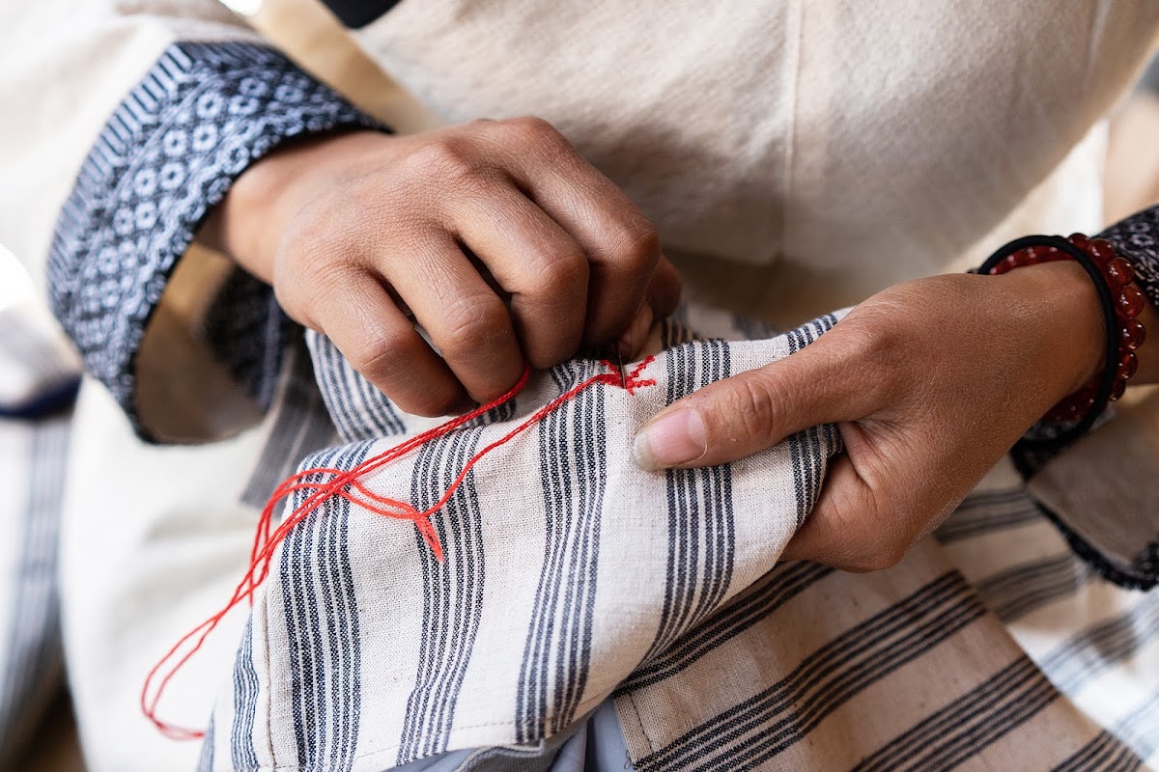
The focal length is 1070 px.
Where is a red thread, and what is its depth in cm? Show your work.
Pixel: (366, 503)
Edge pixels: (140, 694), (651, 357)
Size in the image = sqrt((651 - 140)^2 + (694 - 357)^2) = 612 px
Actual size ≈ 14.9 cm
Depth = focal length * actual size / size in the image = 1070 * 14.9 / 612 = 26.1 cm
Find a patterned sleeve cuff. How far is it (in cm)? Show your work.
Pixel: (174, 199)
Edge pixels: (94, 372), (254, 46)
Size in the image = sqrt((254 - 94)^2 + (372 - 46)^2) = 363 px
Actual size ≈ 11.2 cm
Depth = focal length * actual size / size in the image = 1070 * 11.2 / 363 = 33.0 cm
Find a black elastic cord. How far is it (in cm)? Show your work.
Pixel: (1107, 324)
Edge pixels: (1056, 236), (1088, 428)
Size in the image = sqrt((1088 - 1056)^2 + (428 - 236)^2) = 195 px
Actual size ≈ 5.4 cm
Depth = focal length * actual size / size in the image = 1070 * 5.4 / 195 = 29.6 cm
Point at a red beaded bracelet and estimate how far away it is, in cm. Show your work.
Pixel: (1123, 317)
Edge pixels: (1077, 234), (1112, 400)
Size in the image = sqrt((1112 - 1077)^2 + (400 - 234)^2) = 170 px
Actual size ≈ 4.7 cm
Depth = focal length * actual size / size in the image = 1070 * 4.7 / 170 = 29.6 cm
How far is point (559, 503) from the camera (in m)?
0.252
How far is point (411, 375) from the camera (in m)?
0.256
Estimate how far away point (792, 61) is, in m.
0.308
